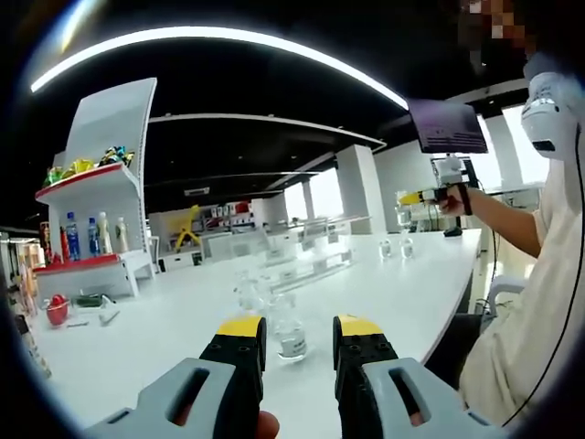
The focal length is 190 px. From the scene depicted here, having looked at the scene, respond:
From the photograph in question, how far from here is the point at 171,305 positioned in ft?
1.454

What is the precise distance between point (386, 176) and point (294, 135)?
3.053 metres

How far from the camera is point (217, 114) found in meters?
2.454

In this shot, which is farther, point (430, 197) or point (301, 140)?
point (301, 140)

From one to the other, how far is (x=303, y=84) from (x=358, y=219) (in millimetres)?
2886

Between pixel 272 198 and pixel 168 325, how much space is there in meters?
5.689

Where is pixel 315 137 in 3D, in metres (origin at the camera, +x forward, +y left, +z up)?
(4.162, -0.399, 1.977)

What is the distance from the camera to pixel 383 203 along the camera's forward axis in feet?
18.005

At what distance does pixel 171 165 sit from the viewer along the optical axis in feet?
11.998

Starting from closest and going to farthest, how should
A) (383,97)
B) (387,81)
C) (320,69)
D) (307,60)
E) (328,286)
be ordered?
1. (328,286)
2. (307,60)
3. (320,69)
4. (387,81)
5. (383,97)

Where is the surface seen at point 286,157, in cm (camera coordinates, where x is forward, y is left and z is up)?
(500.7, 32.2, 176.2)

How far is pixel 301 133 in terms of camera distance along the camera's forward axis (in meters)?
3.897

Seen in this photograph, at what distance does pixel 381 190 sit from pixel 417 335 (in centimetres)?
590.4

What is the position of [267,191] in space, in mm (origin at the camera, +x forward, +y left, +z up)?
(5870, 960, 976)

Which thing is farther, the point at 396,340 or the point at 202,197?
the point at 202,197

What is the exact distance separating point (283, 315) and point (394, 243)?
756 mm

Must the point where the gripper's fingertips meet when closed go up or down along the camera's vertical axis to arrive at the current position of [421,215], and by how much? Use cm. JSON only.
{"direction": "up", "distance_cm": 15.3}

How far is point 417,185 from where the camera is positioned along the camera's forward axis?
4453 millimetres

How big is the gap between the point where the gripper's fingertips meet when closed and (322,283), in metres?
0.420

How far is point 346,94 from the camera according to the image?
8.904ft

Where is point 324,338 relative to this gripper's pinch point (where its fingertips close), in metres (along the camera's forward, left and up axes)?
(0.134, -0.043, -0.127)

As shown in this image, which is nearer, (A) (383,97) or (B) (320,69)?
(B) (320,69)

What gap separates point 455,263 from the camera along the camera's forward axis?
0.383 m

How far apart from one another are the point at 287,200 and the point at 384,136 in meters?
3.407

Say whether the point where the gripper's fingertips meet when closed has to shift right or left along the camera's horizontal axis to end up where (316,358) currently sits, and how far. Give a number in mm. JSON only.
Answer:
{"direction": "right", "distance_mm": 27}

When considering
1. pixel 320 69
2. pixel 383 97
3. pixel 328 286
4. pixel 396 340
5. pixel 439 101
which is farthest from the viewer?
pixel 383 97

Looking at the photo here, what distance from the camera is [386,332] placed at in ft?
0.765
